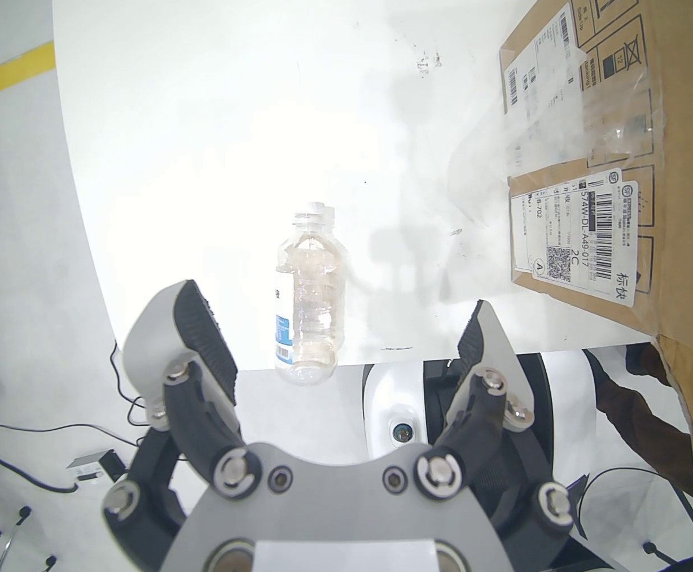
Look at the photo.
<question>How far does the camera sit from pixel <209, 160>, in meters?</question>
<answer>0.288</answer>
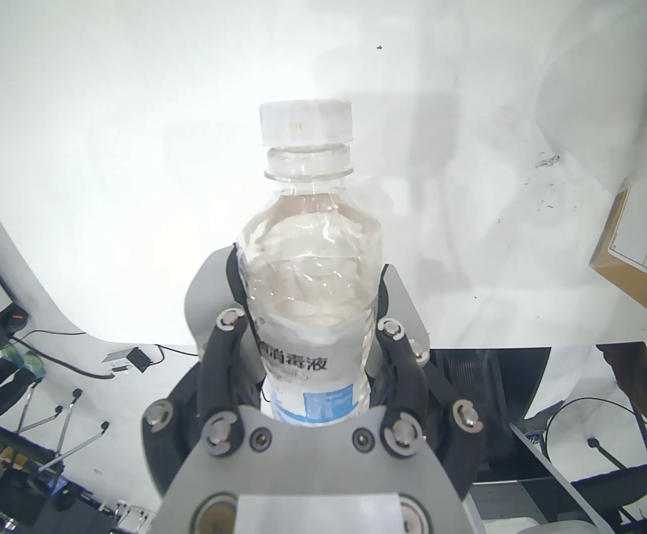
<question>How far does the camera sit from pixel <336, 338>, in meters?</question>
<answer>0.094</answer>
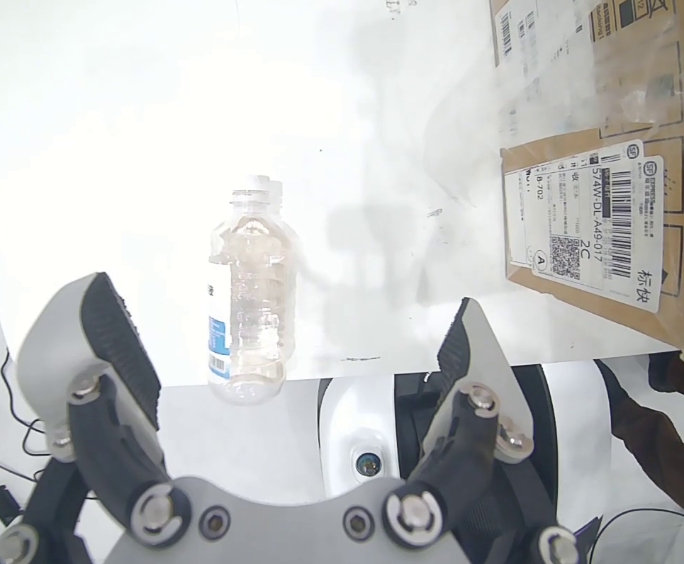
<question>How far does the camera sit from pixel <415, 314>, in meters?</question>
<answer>0.320</answer>
